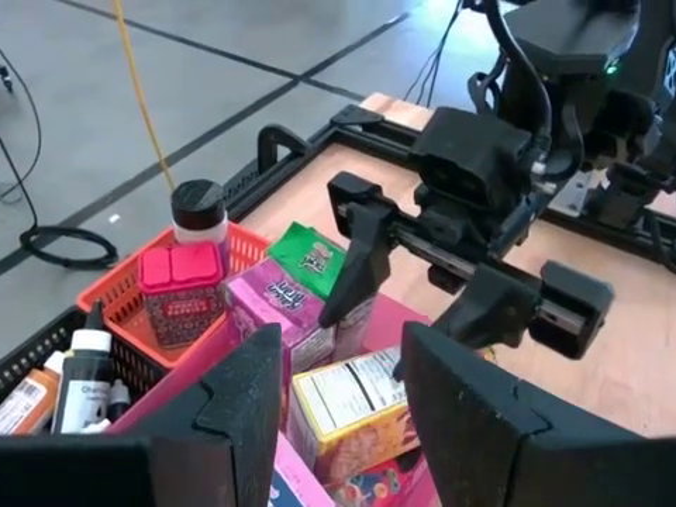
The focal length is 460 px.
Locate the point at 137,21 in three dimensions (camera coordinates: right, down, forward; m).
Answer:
(-1.404, -1.620, 3.065)

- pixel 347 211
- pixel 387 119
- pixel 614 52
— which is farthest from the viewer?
pixel 387 119

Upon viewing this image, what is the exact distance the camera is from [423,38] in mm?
3107

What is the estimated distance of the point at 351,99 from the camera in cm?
245.2

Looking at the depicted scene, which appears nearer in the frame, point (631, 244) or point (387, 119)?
point (631, 244)

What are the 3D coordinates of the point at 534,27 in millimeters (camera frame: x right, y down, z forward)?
(104, -120, 252)

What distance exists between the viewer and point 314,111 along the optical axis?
234.6cm

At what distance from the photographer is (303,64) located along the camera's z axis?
8.910 ft

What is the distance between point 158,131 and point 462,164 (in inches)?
84.36

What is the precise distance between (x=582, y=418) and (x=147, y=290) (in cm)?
32.9

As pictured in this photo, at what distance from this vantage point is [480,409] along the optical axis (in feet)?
0.23

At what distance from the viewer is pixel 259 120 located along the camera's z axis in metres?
2.25

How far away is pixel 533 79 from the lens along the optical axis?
0.823ft

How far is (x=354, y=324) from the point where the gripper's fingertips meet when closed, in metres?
0.21

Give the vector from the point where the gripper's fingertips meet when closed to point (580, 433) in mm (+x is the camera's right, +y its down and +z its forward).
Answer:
(31, 3, -49)

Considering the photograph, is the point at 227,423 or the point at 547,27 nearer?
the point at 227,423

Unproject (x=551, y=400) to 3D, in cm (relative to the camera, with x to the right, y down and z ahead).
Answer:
(3.1, 2.2, 7.0)

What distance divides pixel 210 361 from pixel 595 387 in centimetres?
33.3

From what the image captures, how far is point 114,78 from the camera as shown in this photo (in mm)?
2515

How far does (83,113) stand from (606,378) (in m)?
2.50

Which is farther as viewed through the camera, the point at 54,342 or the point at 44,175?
the point at 44,175

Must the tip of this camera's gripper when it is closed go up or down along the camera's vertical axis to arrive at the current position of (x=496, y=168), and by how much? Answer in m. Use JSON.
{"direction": "up", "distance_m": 0.063}

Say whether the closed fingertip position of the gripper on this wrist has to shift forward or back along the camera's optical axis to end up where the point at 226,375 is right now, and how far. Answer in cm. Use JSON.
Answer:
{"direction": "back", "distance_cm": 3.5}

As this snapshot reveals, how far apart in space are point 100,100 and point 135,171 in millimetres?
722

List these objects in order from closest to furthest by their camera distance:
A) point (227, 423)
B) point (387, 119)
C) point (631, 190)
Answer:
point (227, 423) → point (631, 190) → point (387, 119)

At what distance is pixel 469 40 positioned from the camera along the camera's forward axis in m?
3.04

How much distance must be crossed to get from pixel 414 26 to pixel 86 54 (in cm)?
221.1
